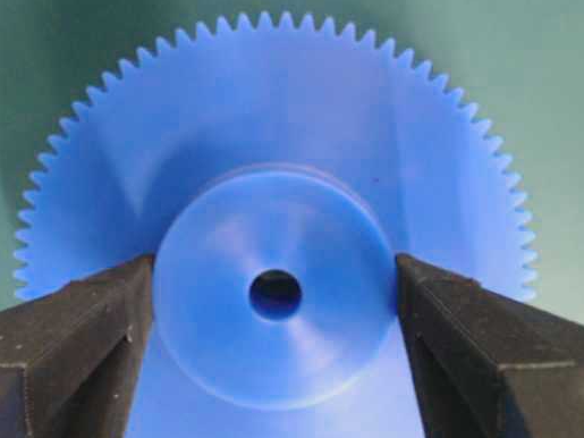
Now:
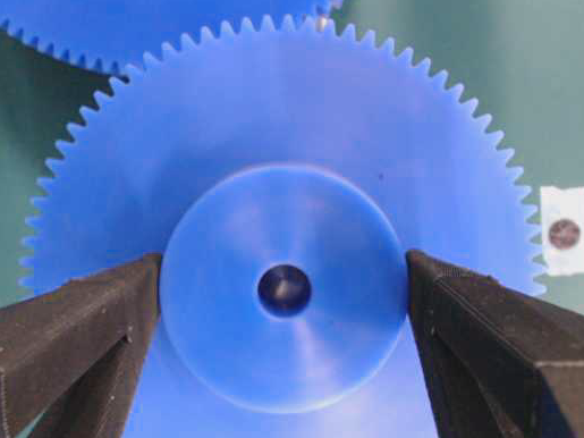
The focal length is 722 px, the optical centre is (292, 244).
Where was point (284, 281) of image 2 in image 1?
moved
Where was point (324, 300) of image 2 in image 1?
moved
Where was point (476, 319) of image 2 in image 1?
on the gripper
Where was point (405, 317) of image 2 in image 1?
moved
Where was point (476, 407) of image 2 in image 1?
on the gripper
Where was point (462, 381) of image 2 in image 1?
on the gripper
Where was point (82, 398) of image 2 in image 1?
on the gripper
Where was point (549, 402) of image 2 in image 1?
on the gripper
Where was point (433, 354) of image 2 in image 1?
on the gripper
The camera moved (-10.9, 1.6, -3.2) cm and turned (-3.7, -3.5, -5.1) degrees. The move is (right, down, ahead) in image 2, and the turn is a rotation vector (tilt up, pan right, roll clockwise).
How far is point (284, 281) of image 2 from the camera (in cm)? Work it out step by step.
Same point in image 1: it moved, so can't triangulate
Estimated depth ≈ 14.1 cm
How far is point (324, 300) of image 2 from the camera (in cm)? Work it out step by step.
Same point in image 1: it moved, so can't triangulate
Estimated depth ≈ 14.1 cm
